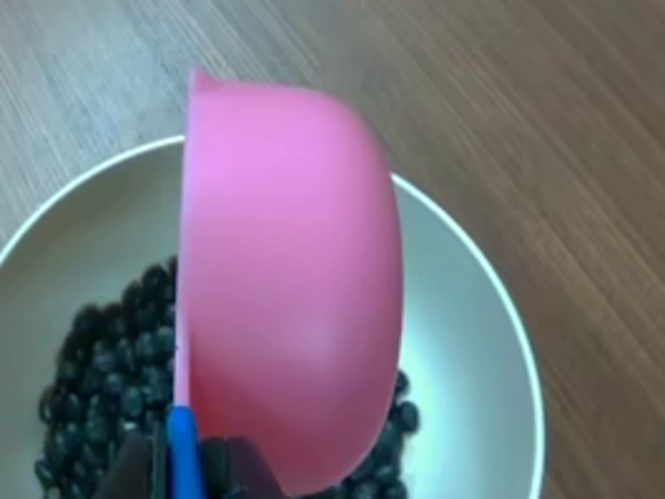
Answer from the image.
From the camera's point of view, is point column 337, row 219 or point column 405, row 84 farther away? Reply in plain English.
Point column 405, row 84 is the farther one.
Give me the range from the camera to point column 405, row 36. (in millimetres) Reply in plain English.
Estimated at 409 millimetres.
Can you tell how much farther the camera is from point column 535, row 156 than from point column 124, row 307? (in millimetres) Reply in plain English.
Point column 535, row 156 is 104 millimetres farther back.
In terms of distance to the camera, which is greater: point column 608, row 487 or point column 370, row 36? Reply in plain English.
Point column 370, row 36 is further away.
how far between point column 535, row 156 and point column 405, row 36
(in millimetres) Reply in plain English.
About 86 millimetres apart.
How far is point column 405, row 84 away from point column 370, row 36? (in millimetres) Reply in plain English.
Approximately 32 millimetres.
